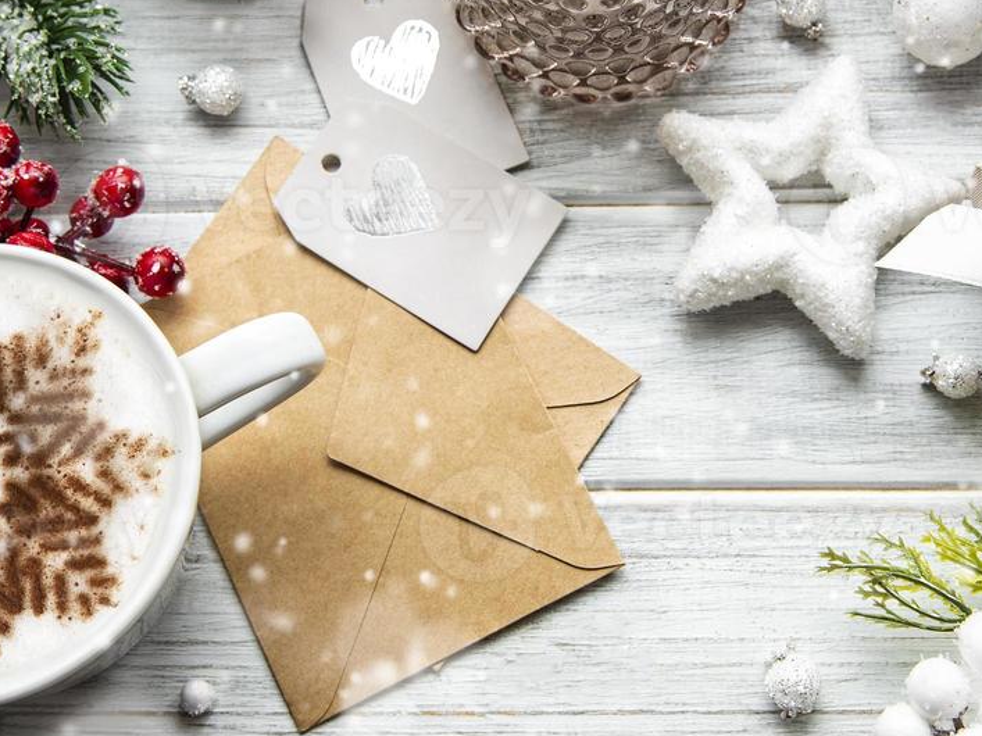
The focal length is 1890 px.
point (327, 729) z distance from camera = 17 in
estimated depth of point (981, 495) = 17 in
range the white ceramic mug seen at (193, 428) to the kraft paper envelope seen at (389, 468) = 3 in
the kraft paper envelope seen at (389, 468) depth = 17 in
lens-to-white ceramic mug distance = 15 in
